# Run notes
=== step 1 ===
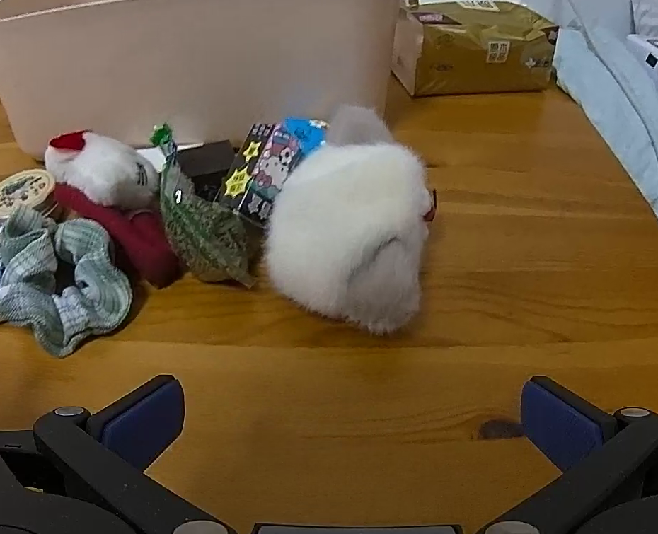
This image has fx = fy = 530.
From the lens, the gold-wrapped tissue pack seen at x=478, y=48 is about 15 in away.
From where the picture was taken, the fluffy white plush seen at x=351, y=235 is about 9 in away.
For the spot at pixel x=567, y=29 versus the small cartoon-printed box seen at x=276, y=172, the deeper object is the spot at pixel x=567, y=29.
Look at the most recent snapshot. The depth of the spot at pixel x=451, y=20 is 15 in.
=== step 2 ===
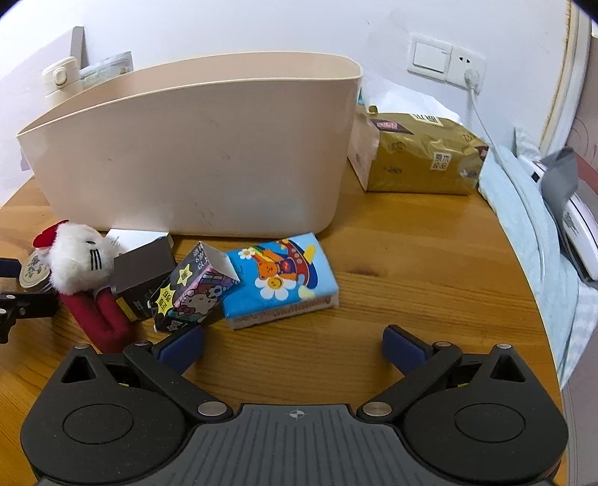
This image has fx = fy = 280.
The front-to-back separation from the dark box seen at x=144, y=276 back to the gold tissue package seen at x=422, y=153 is 3 in.
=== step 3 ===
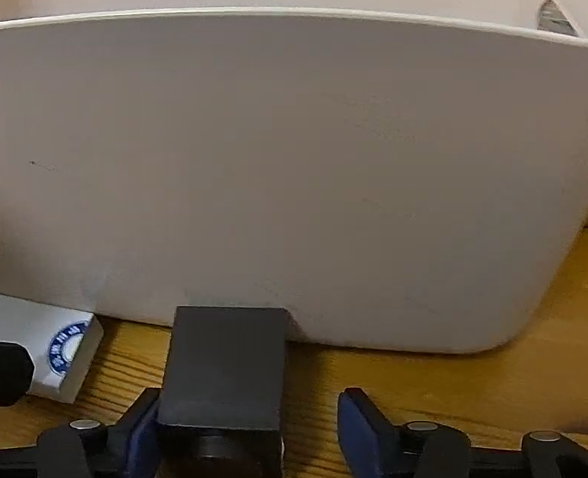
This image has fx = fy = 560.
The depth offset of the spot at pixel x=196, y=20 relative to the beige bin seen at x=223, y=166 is -1 in.
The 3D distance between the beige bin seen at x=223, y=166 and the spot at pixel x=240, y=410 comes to 2 in.
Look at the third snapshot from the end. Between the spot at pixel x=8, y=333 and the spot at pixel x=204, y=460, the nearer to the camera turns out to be the spot at pixel x=204, y=460.
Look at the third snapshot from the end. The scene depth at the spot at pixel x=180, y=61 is 11 in.
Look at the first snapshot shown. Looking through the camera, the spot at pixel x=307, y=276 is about 9 in away.
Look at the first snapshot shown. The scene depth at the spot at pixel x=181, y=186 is 9 in.
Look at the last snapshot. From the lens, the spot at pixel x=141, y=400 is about 5 in away.
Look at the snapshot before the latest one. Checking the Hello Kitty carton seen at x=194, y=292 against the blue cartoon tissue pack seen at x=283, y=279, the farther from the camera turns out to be the blue cartoon tissue pack.
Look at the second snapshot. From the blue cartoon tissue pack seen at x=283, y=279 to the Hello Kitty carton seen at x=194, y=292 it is 2 in.
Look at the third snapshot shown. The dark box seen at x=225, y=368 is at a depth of 5 in.
